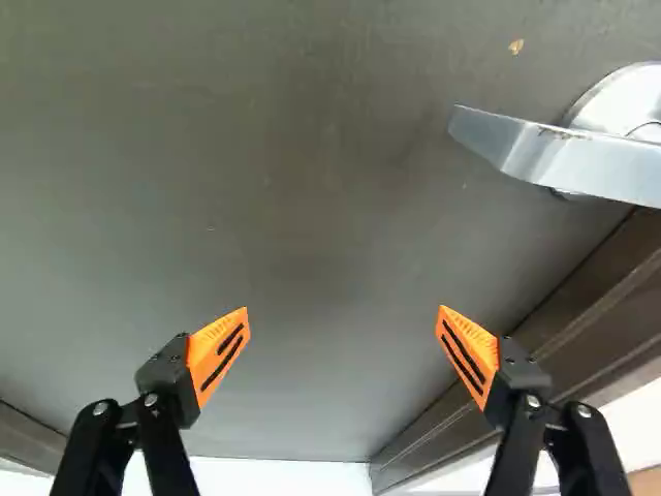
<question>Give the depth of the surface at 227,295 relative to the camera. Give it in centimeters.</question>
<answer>25.8</answer>
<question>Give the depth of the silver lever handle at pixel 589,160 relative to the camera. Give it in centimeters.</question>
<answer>9.9</answer>
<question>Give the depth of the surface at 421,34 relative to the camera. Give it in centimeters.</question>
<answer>12.4</answer>
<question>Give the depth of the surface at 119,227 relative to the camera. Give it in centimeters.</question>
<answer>20.4</answer>
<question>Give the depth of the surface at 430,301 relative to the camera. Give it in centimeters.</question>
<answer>26.0</answer>
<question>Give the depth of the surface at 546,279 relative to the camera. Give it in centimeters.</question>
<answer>23.8</answer>
